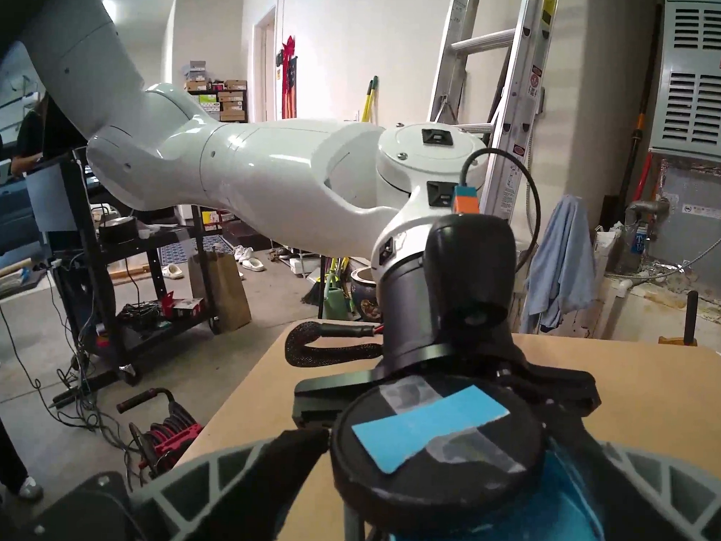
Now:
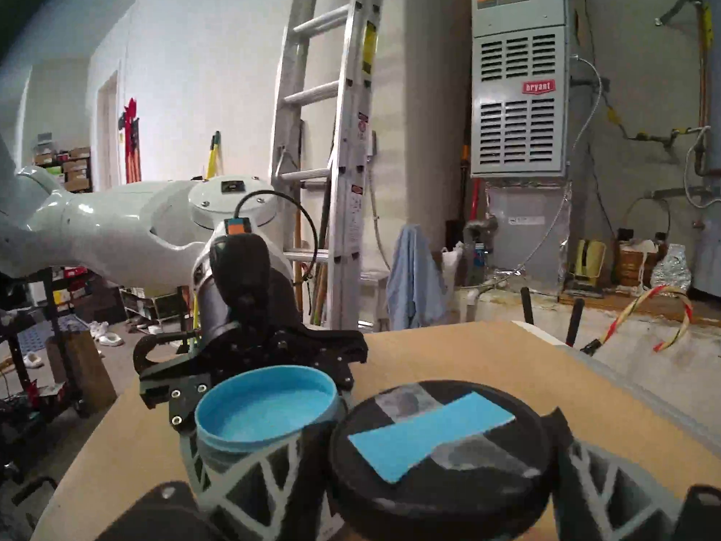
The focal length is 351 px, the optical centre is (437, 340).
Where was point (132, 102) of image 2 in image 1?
[290, 39]
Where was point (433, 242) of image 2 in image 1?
[590, 219]
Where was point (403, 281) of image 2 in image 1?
[552, 258]
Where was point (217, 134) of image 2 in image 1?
[375, 79]
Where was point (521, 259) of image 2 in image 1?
[690, 255]
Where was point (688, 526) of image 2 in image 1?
on the gripper
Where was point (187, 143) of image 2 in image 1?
[343, 85]
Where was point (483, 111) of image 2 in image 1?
[674, 79]
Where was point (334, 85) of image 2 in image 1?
[509, 33]
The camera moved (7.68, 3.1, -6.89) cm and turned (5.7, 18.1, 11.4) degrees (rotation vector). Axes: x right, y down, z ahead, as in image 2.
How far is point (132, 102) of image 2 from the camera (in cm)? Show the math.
In image 1: (290, 39)
Lens distortion: too large to triangulate
Depth by eye ≈ 234.8 cm
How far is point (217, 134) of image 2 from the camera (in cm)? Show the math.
In image 1: (375, 79)
Lens distortion: too large to triangulate
Depth by eye ≈ 200.6 cm
